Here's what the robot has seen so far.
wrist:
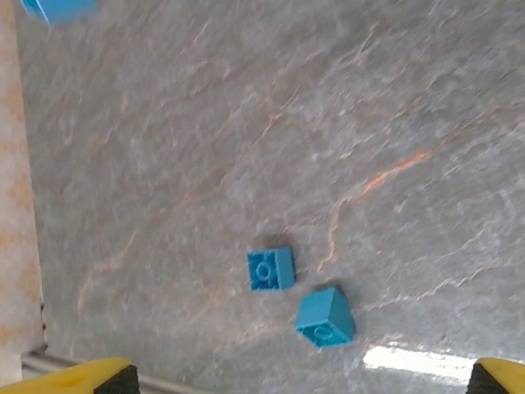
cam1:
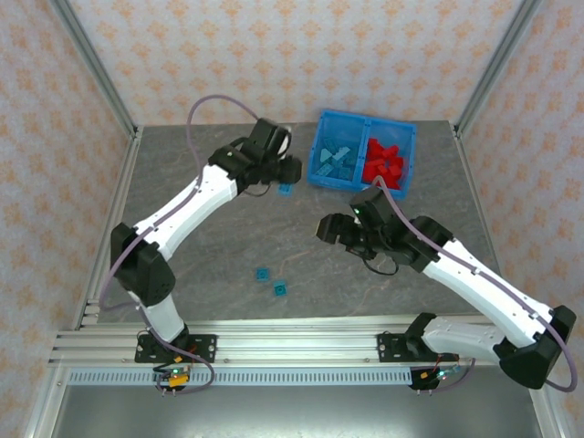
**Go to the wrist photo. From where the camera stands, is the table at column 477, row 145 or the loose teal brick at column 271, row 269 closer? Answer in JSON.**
{"value": "table"}

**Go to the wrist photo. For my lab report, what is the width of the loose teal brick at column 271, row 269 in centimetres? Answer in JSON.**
{"value_cm": 3.7}

